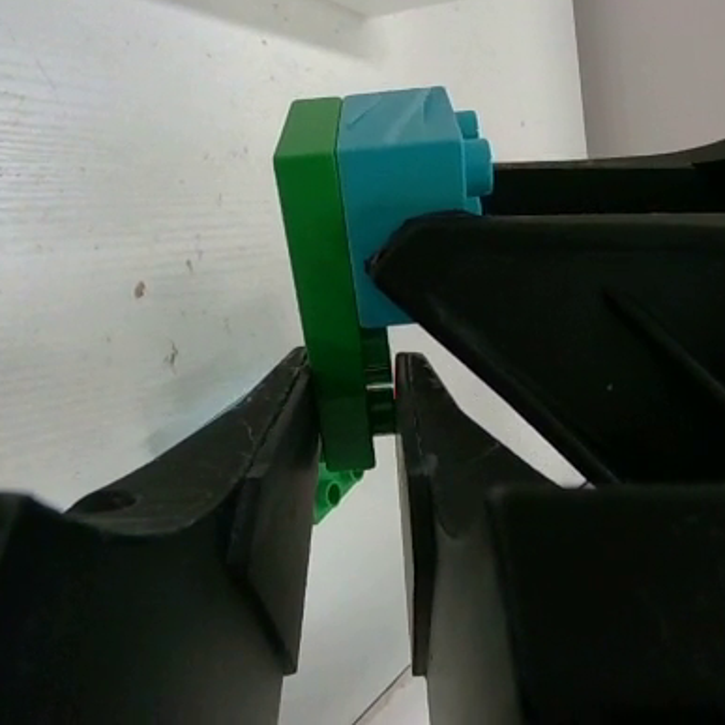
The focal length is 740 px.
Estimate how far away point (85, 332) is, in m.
0.227
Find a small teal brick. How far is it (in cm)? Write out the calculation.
Location: (416, 158)
Edge pixels: (345, 214), (479, 198)
Apparent size = √((479 - 345)² + (214 - 198)²) = 135 px
Physical size ≈ 2.2 cm
Distance = focal length · physical size / apparent size = 740 · 2.2 / 135 = 12.1 cm
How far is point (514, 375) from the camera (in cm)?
11.6
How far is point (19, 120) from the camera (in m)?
0.213
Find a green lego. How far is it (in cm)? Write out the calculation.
Location: (349, 355)
Edge pixels: (305, 102), (366, 468)
Apparent size = √((366 - 305)² + (468 - 102)²) = 371 px
Physical size ≈ 6.9 cm
Distance = focal length · physical size / apparent size = 740 · 6.9 / 371 = 13.8 cm
